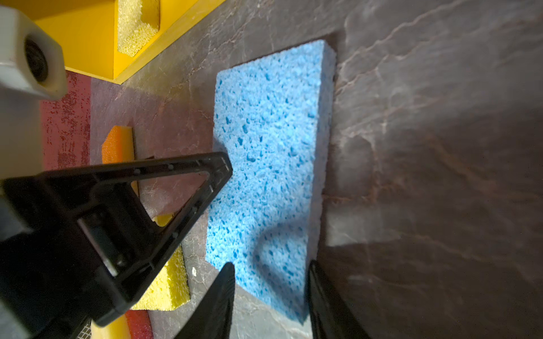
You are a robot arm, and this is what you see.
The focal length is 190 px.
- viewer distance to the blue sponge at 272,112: 10 cm
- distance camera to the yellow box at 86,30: 26 cm
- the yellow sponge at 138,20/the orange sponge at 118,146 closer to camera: The yellow sponge
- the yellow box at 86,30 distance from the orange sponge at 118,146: 16 cm
